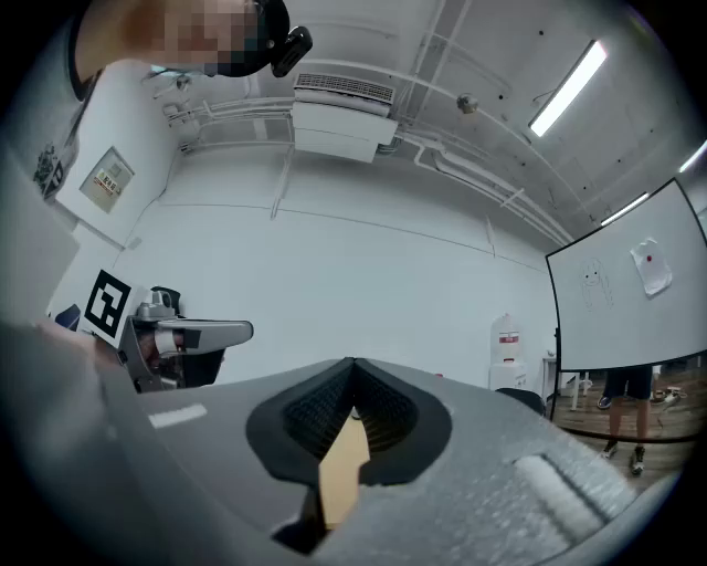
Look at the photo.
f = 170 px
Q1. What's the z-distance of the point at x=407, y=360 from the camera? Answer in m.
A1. Around 1.178 meters.

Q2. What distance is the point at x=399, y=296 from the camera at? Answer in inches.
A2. 51.9 inches, roughly.

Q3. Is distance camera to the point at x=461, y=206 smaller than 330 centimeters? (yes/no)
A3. yes

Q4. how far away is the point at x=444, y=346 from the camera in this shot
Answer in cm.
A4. 125.2 centimeters.

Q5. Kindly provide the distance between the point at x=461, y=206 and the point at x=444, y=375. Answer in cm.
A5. Somewhere around 192.3 centimeters.

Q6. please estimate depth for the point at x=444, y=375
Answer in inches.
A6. I'd say 46.5 inches.

